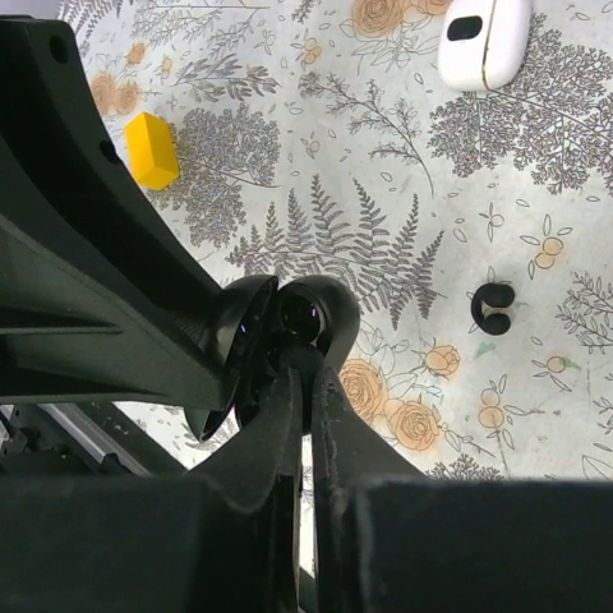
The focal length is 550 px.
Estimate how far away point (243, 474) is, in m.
0.077
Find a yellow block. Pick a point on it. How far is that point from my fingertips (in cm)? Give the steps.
Where the fingertips would meet: pixel (308, 380), depth: about 14.9 cm
Yellow block: pixel (153, 160), depth: about 40.9 cm
Ahead = object depth - fingertip depth = 40.9 - 14.9 = 26.0 cm
Right of the fingertips: about -11.6 cm
Down from the fingertips: about -13.1 cm
Distance = sqrt(ahead^2 + right^2 + down^2) = sqrt(26.0^2 + (-11.6)^2 + (-13.1)^2) = 31.3 cm
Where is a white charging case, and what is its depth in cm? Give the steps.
Position in the image: (484, 28)
Edge pixels: (438, 45), (526, 45)
Apparent size = 526 - 438 = 88 px
True size: about 4.4 cm
Depth = focal length * true size / apparent size = 550 * 4.4 / 88 = 27.5 cm
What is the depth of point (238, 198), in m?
0.392
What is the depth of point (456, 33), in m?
0.287
